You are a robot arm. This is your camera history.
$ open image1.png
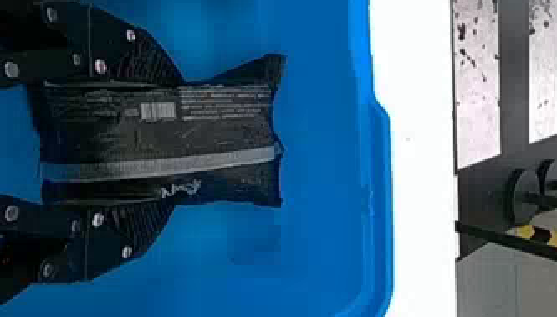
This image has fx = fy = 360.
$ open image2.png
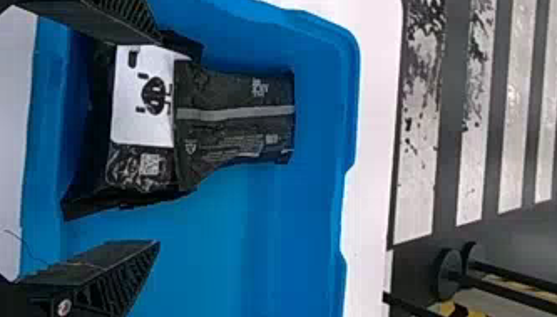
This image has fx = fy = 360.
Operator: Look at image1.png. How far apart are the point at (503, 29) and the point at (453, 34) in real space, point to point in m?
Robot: 0.39
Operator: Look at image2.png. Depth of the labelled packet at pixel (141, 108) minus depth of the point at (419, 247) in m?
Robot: -1.86
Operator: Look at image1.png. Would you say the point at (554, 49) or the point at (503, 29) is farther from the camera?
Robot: point at (554, 49)
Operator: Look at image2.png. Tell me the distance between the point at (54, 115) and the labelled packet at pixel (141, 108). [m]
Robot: 0.05
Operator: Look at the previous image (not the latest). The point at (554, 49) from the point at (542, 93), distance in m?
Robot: 0.26
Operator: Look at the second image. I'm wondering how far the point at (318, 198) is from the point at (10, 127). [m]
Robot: 0.23
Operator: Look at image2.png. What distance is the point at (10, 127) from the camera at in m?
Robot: 0.22
